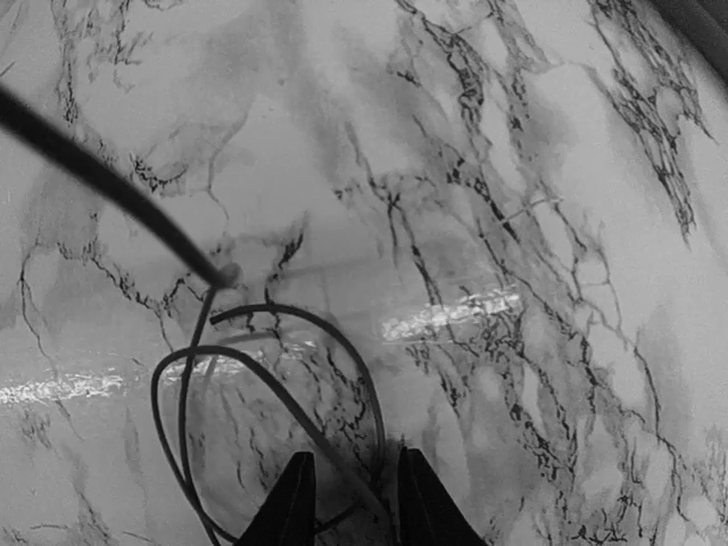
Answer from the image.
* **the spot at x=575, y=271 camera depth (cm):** 10.3
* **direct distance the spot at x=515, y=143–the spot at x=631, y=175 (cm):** 4.6
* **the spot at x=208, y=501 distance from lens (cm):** 9.3
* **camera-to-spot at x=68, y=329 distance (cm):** 9.9
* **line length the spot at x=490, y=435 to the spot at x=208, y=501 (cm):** 8.2
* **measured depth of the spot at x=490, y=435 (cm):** 9.7
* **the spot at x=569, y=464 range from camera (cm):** 9.6
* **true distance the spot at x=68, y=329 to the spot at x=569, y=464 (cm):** 15.8
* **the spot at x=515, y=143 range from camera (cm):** 10.8
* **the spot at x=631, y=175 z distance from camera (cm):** 10.8
